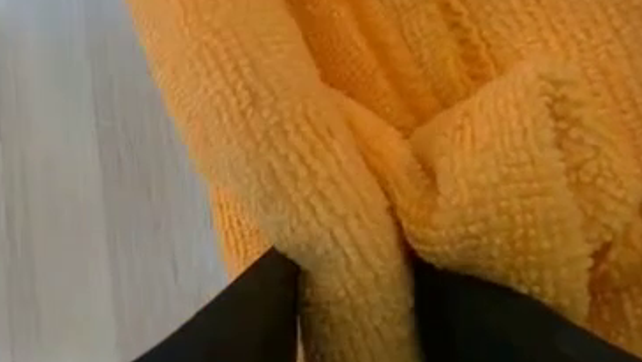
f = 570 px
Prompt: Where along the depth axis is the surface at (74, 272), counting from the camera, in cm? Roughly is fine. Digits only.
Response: 17

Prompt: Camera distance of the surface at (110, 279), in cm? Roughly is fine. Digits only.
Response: 16

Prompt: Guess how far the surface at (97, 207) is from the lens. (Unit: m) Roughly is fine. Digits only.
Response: 0.16

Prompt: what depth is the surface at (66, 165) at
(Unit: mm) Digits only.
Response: 175

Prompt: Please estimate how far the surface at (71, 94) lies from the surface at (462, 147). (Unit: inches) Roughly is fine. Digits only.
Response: 5

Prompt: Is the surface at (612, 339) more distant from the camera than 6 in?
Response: No

